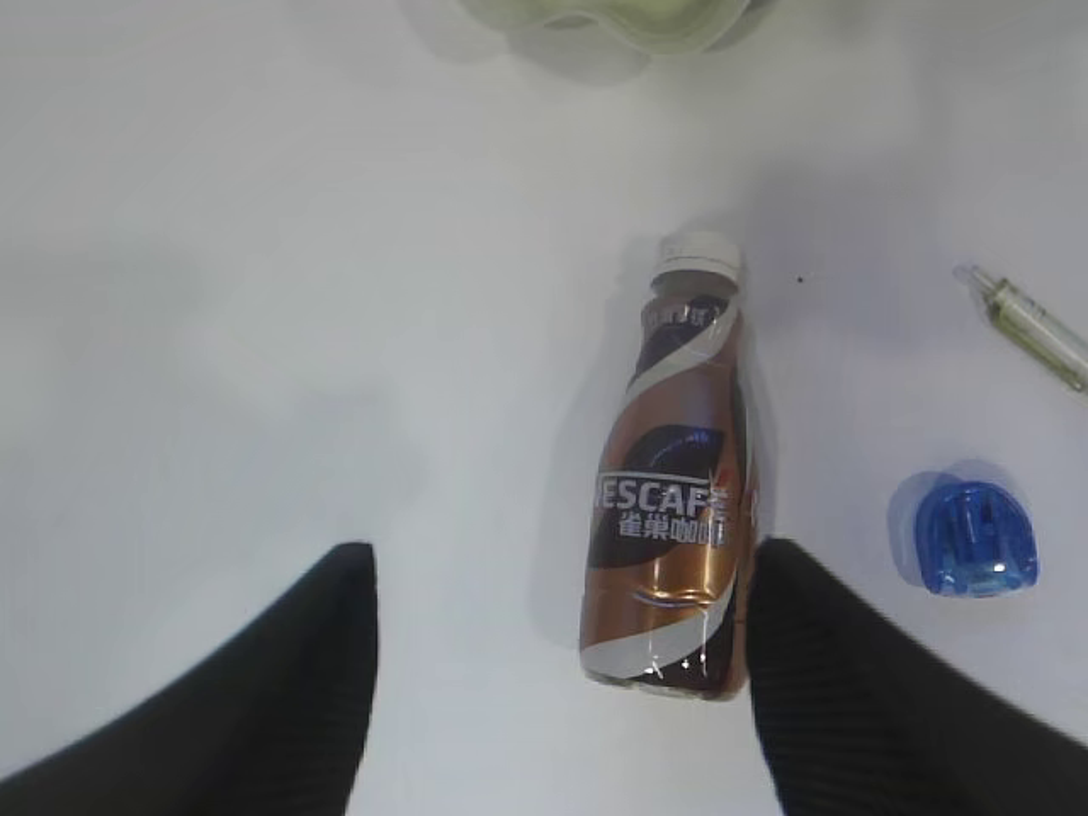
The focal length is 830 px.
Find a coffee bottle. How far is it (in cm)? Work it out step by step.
Pixel: (675, 493)
Endpoints: (659, 692), (691, 232)
Span in pixels = √((691 - 659)² + (692 - 232)²) = 461 px
Actual span ≈ 16.1 cm
Distance from the camera = focal length · actual span / span in pixels = 830 · 16.1 / 461 = 29.0 cm
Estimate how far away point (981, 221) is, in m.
0.33
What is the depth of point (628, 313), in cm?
34.4
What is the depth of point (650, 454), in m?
0.28
